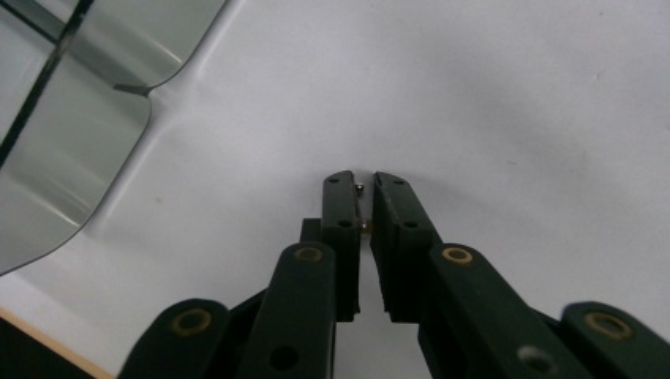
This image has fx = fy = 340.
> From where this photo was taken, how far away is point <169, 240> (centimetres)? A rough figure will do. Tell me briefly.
The distance from the camera to point <169, 240> is 11 centimetres.
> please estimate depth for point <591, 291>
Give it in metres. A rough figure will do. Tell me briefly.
The z-distance from the camera to point <591, 291> is 0.11 metres.
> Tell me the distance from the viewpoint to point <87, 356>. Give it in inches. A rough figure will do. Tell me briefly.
Point <87, 356> appears at a camera distance of 5 inches.
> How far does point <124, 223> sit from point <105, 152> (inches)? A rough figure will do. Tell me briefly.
Straight-line distance, point <105, 152> to point <124, 223>: 1 inch.
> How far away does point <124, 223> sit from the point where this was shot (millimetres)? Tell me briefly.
Point <124, 223> appears at a camera distance of 114 millimetres.
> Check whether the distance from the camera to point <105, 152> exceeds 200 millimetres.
no
